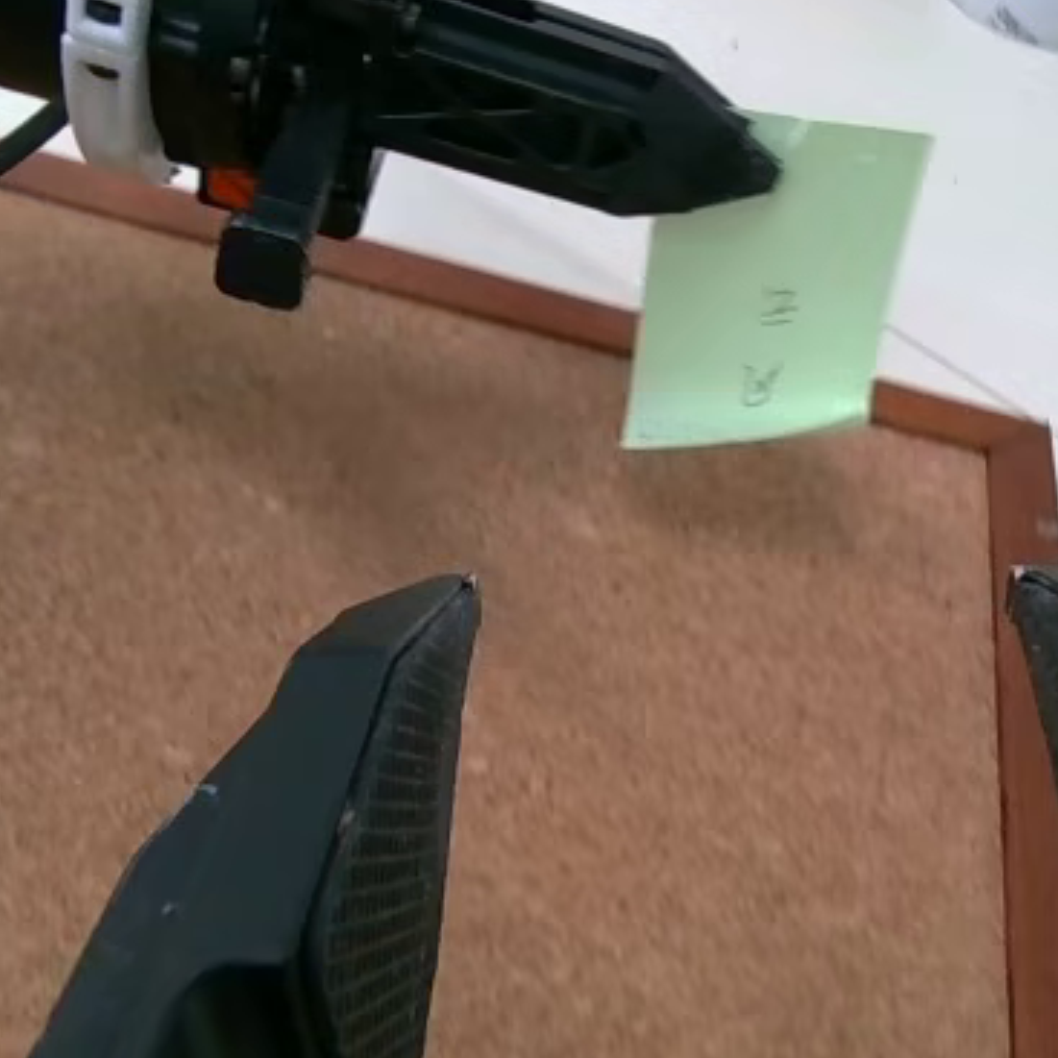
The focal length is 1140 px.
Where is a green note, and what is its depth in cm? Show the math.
Location: (774, 278)
Edges: (756, 440), (800, 120)
Span in the image = √((800 - 756)² + (440 - 120)²) = 323 px
Physical span ≈ 6.9 cm
Depth = focal length × physical span / span in the image = 1140 × 6.9 / 323 = 24.4 cm
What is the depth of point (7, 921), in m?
0.17
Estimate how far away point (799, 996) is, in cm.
18.5
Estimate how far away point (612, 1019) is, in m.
0.18
